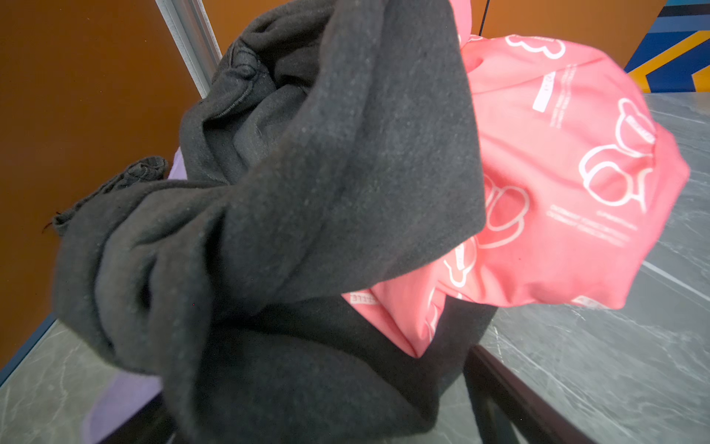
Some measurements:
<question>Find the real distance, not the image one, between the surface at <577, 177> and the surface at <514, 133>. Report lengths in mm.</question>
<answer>30 mm</answer>
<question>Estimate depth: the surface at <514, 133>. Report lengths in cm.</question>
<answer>10.7 cm</answer>
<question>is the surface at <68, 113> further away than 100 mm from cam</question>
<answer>yes</answer>
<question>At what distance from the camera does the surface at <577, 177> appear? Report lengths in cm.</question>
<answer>10.2 cm</answer>
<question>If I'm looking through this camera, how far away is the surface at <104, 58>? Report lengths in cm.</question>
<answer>27.2 cm</answer>
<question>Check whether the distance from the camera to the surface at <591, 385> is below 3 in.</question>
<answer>no</answer>
